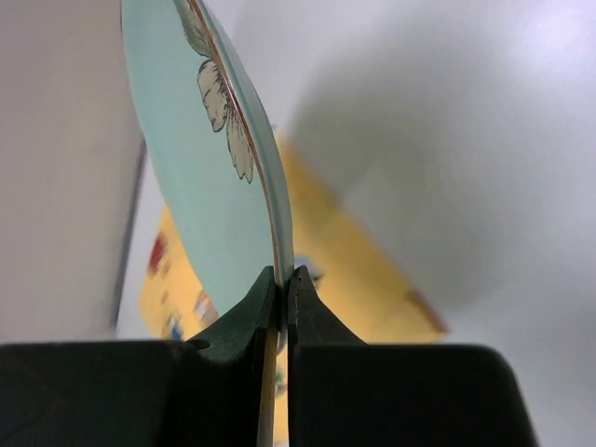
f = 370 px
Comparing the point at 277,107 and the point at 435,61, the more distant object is the point at 277,107.
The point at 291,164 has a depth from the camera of 34.9 cm.
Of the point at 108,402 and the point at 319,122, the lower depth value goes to the point at 108,402.
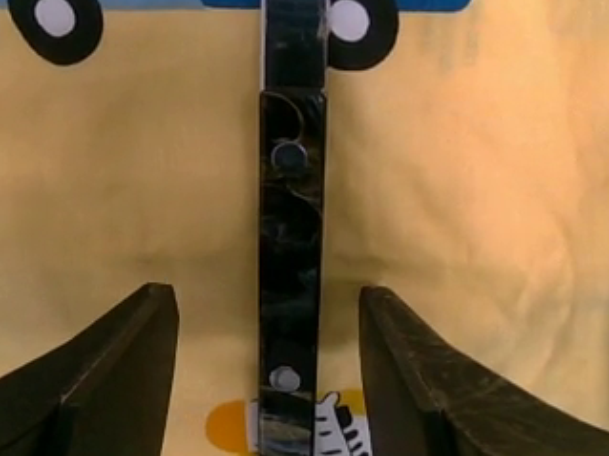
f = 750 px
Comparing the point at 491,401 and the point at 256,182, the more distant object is the point at 256,182.
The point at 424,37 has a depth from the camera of 13.2 cm.
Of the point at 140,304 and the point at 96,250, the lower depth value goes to the point at 140,304.
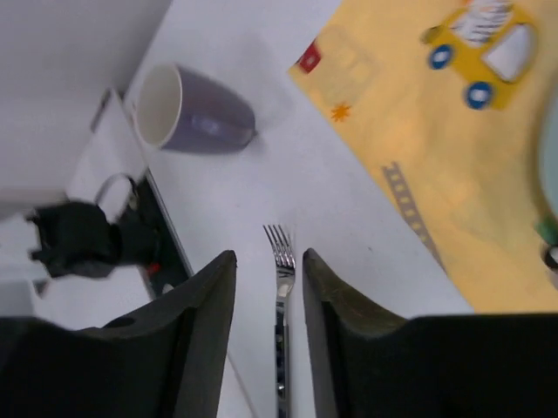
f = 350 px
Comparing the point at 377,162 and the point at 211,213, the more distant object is the point at 211,213.
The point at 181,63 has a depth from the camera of 47.6 cm.
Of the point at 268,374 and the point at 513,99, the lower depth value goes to the point at 513,99.
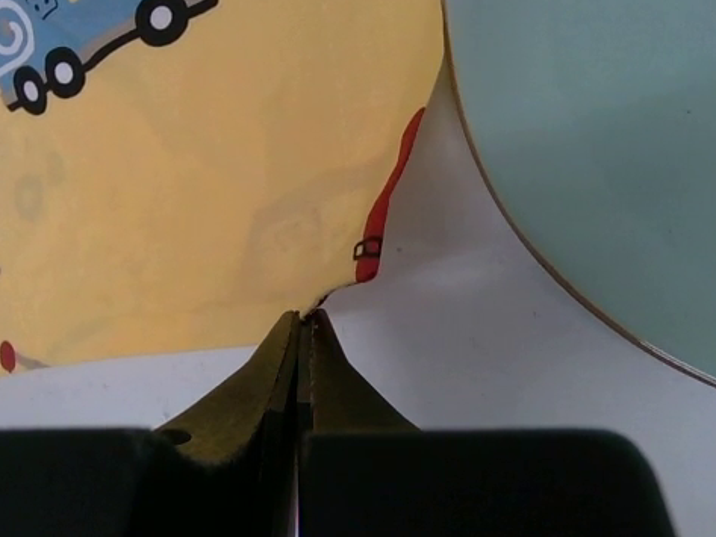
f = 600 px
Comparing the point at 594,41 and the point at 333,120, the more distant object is the point at 333,120.
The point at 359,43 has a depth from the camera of 16.3 cm.
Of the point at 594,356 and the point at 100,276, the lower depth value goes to the point at 594,356.
